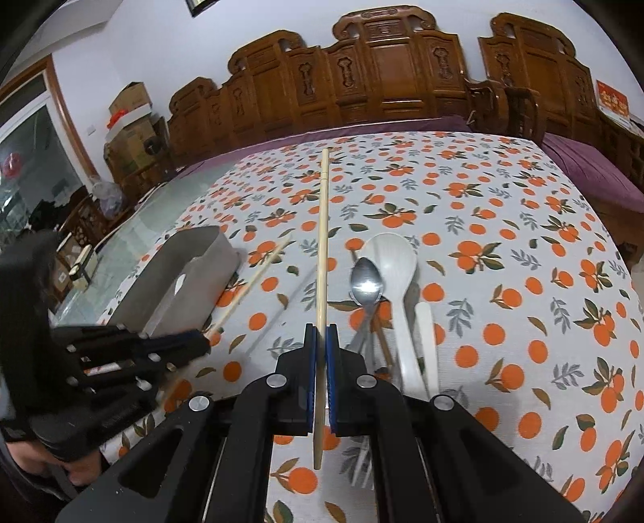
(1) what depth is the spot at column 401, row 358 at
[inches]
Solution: 6.7
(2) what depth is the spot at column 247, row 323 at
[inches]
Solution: 9.5
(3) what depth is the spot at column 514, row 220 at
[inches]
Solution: 9.2
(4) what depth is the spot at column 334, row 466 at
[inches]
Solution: 5.1
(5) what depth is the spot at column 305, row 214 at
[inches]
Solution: 13.9
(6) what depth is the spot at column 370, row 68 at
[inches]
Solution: 35.0
